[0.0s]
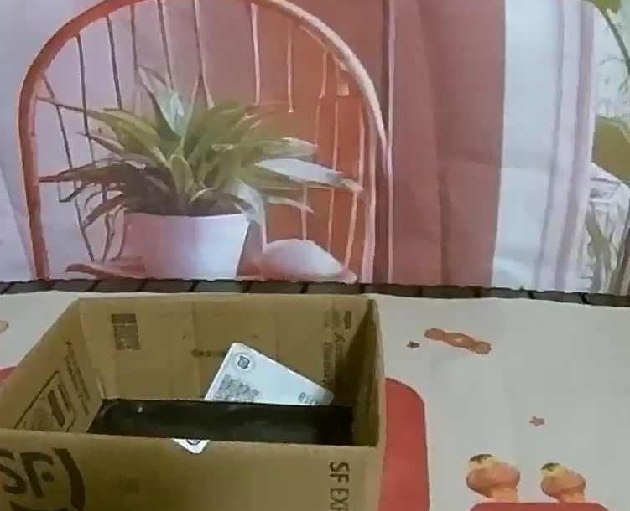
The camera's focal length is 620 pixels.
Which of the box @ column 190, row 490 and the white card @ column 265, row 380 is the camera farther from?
the white card

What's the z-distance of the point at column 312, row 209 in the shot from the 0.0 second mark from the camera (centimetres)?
about 67.5 cm

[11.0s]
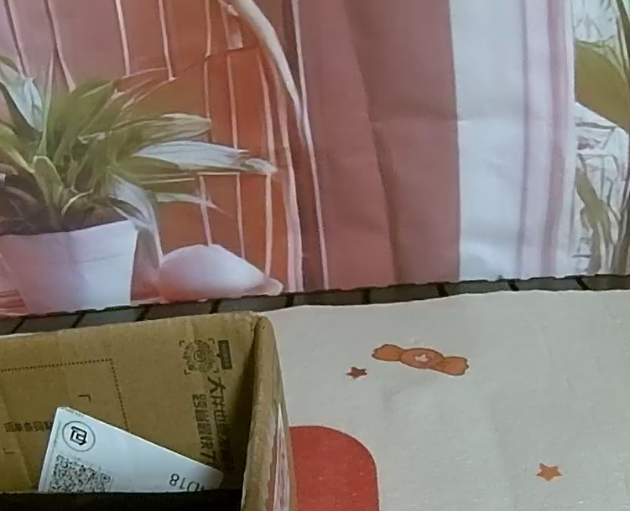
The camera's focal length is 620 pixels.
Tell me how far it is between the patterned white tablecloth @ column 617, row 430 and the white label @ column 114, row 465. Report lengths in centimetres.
about 26.5 cm

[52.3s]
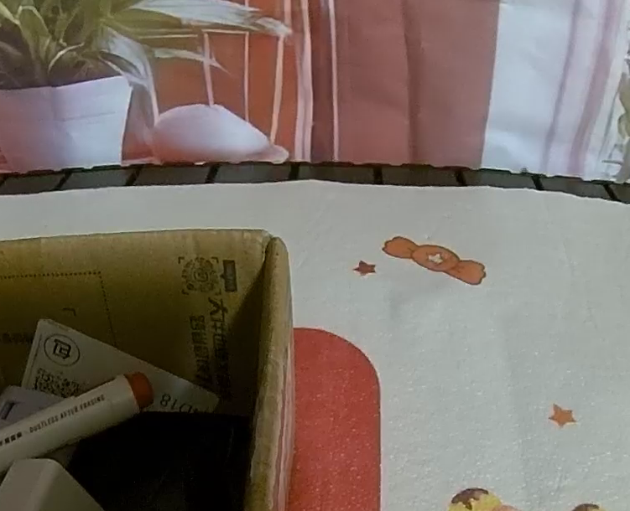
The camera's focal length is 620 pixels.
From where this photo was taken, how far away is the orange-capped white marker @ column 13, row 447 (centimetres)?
about 15.6 cm

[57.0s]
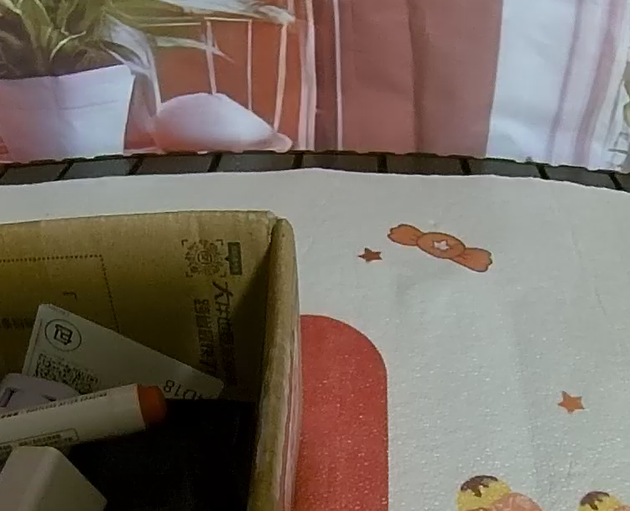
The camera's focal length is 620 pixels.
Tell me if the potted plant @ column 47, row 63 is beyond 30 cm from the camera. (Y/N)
Y

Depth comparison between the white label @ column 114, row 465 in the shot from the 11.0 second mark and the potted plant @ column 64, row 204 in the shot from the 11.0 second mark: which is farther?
the potted plant

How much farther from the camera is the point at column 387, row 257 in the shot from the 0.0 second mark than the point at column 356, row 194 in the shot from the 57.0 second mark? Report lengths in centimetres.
28.0 cm

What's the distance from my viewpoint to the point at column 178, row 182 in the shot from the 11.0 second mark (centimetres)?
about 50.4 cm

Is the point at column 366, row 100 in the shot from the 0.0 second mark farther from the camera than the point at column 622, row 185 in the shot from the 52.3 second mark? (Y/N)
Y

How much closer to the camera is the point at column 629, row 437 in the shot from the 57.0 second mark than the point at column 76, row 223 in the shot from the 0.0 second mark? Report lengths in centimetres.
46.5 cm

